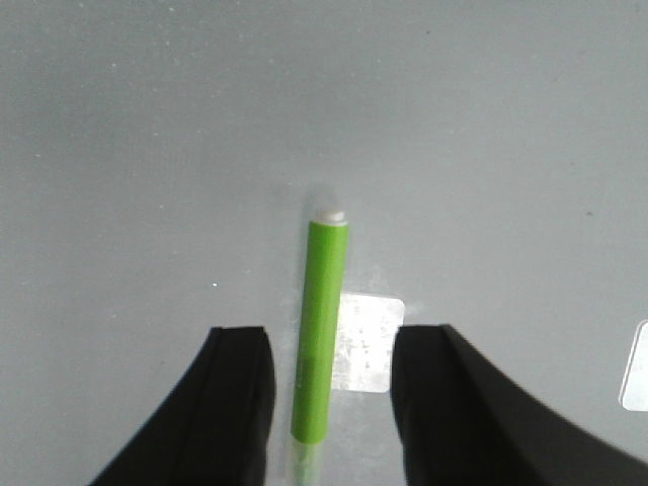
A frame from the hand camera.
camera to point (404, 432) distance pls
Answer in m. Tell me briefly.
Depth: 0.097 meters.

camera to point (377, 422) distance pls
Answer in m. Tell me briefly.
Depth: 0.231 meters.

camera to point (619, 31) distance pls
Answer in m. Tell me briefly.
Depth: 0.212 meters.

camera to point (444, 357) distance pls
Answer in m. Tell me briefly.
Depth: 0.098 meters.

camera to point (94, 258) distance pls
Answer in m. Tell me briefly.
Depth: 0.205 meters.

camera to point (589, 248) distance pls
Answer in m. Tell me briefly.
Depth: 0.227 meters.

